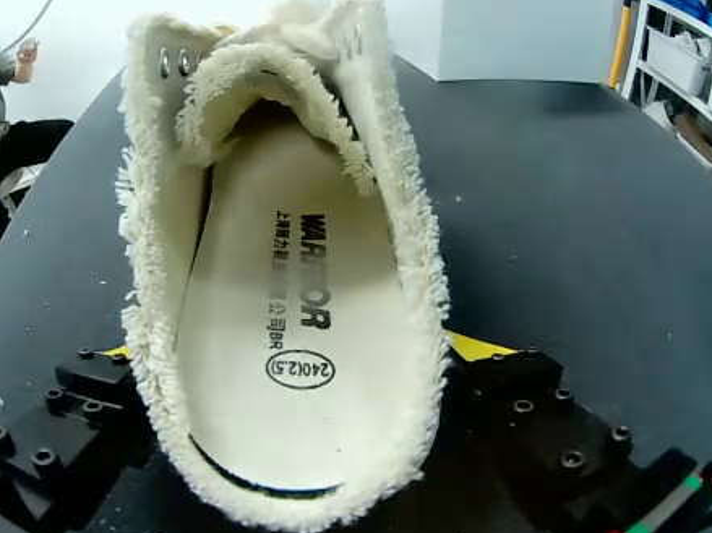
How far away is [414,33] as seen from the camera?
28.5 centimetres

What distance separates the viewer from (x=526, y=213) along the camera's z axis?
171mm

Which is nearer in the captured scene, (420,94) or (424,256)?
(424,256)

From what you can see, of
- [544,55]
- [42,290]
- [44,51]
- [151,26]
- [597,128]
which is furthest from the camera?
[44,51]

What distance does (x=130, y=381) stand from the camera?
66 millimetres

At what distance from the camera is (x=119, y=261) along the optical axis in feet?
0.462

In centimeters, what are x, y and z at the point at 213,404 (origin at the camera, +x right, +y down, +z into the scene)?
(-3.3, 3.5, 7.4)

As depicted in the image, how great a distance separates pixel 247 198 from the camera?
0.120 m

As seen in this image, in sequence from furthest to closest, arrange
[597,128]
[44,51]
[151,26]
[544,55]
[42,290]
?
[44,51] → [544,55] → [597,128] → [42,290] → [151,26]

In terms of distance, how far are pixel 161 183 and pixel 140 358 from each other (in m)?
0.047

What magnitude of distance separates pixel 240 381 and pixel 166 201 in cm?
5.4

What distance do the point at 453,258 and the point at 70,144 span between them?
334 mm

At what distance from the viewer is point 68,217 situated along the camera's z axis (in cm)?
15.9

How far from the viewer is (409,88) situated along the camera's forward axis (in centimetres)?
27.0

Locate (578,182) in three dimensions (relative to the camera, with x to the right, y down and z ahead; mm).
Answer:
(152, -49, 191)

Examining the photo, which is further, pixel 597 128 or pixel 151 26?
pixel 597 128

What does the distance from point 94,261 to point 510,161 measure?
25.4 cm

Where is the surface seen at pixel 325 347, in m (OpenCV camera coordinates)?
(-0.008, 0.022, 0.090)

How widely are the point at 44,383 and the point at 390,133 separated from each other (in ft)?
0.543

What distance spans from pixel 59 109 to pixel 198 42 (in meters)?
1.750

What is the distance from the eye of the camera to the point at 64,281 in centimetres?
13.0

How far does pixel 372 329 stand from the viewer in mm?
93

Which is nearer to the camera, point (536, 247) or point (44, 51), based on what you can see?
point (536, 247)
